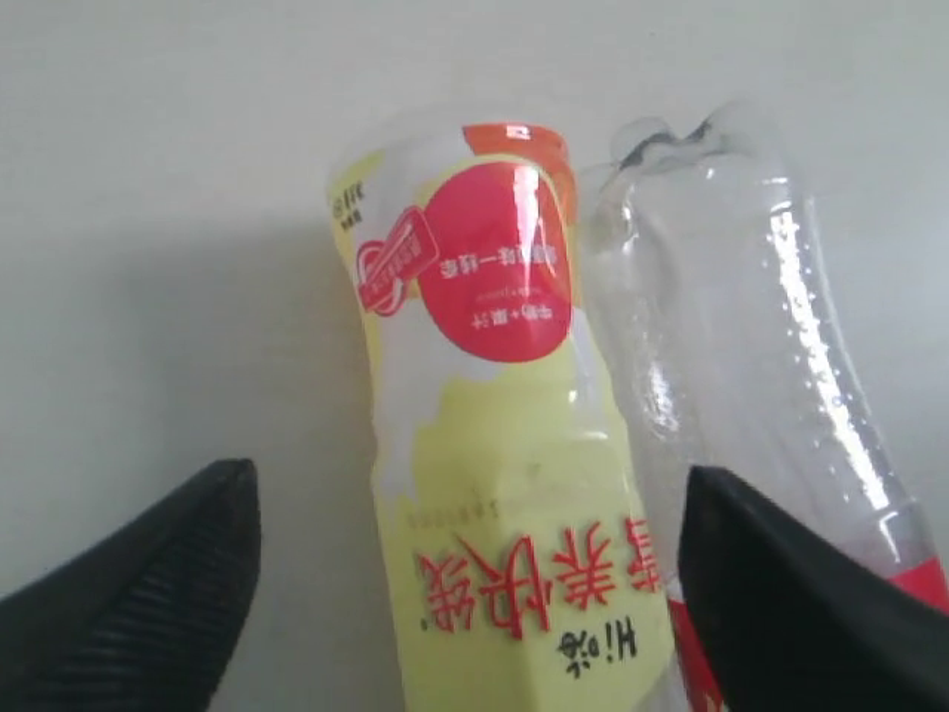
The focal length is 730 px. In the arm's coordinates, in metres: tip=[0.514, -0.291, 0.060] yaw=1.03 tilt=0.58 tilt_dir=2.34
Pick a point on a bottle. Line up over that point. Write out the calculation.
Bottle: at (528, 600)
Spot straight below the gripper: (459, 510)
Error right in the picture: about 0.013 m
Error up in the picture: about -0.016 m
Picture right, in the arm's axes = (cos(yaw), sin(yaw)) = (cos(1.03), sin(1.03)) = (0.515, 0.857)
Picture up, in the arm's axes = (-sin(yaw), cos(yaw)) = (-0.857, 0.515)
Move = error right * picture right + error up * picture up = 0.013 * (0.515, 0.857) + (-0.016) * (-0.857, 0.515) = (0.020, 0.003) m
New position = tip + move = (0.514, -0.291) + (0.020, 0.003) = (0.534, -0.288) m
Distance to move = sqrt(0.020^2 + 0.003^2) = 0.02022 m
Already lined up (within 0.02 m)? 0.02022 >= 0.02, so no
